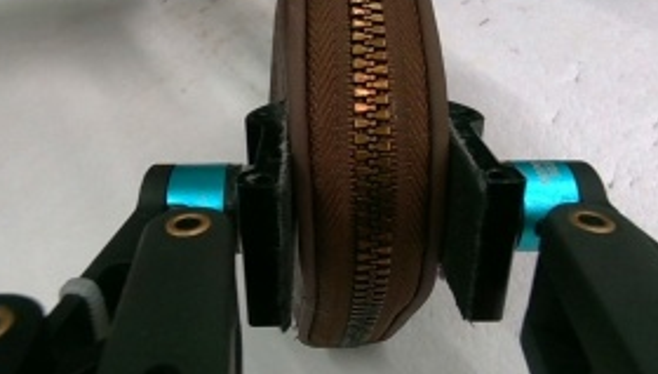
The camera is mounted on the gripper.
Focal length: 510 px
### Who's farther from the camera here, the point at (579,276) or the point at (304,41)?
the point at (304,41)

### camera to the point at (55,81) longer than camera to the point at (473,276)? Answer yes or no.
yes

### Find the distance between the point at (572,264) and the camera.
6.7 centimeters

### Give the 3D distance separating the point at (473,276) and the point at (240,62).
15.8 centimeters

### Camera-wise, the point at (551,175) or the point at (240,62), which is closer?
the point at (551,175)

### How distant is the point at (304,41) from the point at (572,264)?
5.6 centimeters

